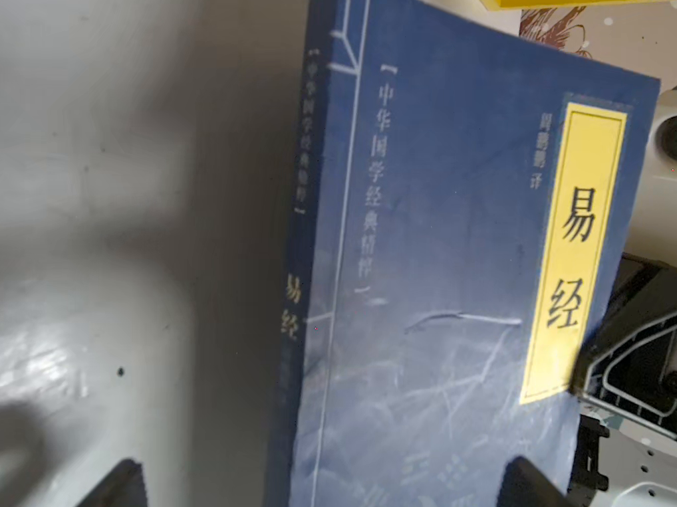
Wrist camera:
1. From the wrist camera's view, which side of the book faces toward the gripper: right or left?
Left.
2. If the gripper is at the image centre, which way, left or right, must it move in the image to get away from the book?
Left.
